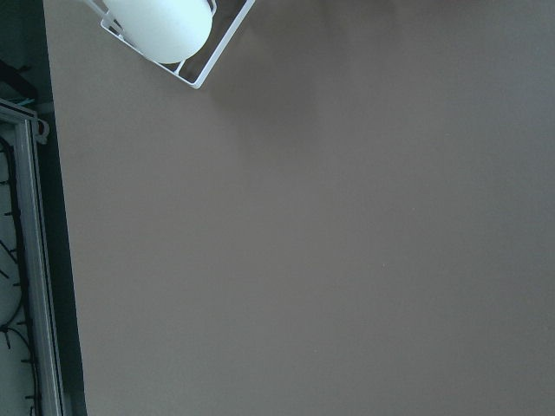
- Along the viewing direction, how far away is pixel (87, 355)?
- 44.5cm
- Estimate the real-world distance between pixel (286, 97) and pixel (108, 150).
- 20.6cm
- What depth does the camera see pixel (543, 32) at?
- 40.0cm
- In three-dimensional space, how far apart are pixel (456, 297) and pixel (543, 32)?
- 27.9cm
